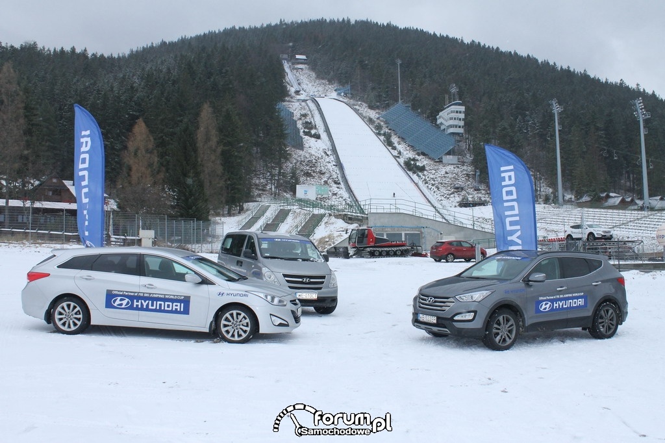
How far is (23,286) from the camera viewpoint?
51.3ft

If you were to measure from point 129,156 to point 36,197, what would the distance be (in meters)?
10.5

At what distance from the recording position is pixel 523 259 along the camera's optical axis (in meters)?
9.88

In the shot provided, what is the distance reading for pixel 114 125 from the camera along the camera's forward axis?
64375 mm

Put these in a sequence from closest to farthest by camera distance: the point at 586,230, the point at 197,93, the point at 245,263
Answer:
1. the point at 245,263
2. the point at 586,230
3. the point at 197,93

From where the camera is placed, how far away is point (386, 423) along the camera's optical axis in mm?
5410

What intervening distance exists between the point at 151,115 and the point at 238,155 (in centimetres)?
1144

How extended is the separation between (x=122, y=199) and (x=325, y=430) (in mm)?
42782

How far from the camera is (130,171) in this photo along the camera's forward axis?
169 ft

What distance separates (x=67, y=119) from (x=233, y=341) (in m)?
67.2

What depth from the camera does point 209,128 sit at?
189 ft

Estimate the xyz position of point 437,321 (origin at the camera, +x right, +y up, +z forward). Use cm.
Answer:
(173, -166, 908)

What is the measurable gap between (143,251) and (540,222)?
50.7 metres

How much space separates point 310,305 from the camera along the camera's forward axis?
12.4 m

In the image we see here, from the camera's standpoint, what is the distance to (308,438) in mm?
5062

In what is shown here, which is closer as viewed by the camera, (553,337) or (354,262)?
(553,337)

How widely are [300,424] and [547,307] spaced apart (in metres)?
5.76

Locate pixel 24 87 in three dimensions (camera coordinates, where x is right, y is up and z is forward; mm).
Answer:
(-31173, 13567, 55656)

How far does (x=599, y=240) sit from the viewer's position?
3950 centimetres

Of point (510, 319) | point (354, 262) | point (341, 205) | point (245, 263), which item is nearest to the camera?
point (510, 319)

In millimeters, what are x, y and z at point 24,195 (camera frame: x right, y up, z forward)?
(-28986, 2474, 51750)

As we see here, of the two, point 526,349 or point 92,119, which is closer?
point 526,349

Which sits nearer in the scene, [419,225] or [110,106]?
[419,225]
